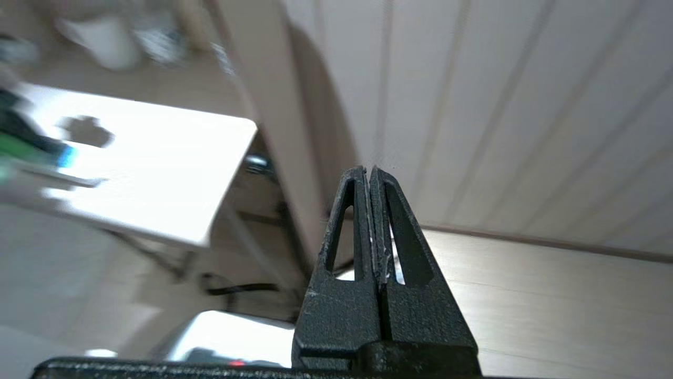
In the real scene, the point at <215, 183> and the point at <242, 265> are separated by 786 mm, point to point.
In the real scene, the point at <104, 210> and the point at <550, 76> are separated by 718 mm, point to point.
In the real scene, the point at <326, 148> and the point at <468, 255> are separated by 654 mm, point to point.
